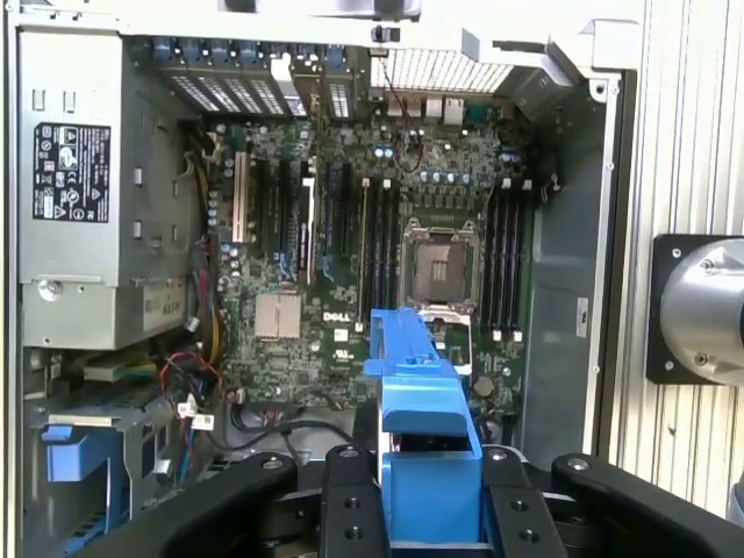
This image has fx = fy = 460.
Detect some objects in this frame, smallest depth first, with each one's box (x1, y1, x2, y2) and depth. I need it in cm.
- green motherboard: [208, 106, 532, 413], 44.5 cm
- silver metal cylinder: [660, 239, 744, 385], 44.6 cm
- black RAM module: [359, 180, 379, 323], 45.5 cm
- black RAM module: [373, 179, 392, 308], 45.7 cm
- black RAM module: [384, 183, 400, 309], 45.9 cm
- black RAM module: [507, 198, 530, 332], 45.9 cm
- CPU socket: [399, 217, 480, 314], 46.1 cm
- black RAM module: [480, 186, 498, 331], 46.2 cm
- black RAM module: [494, 191, 513, 329], 46.4 cm

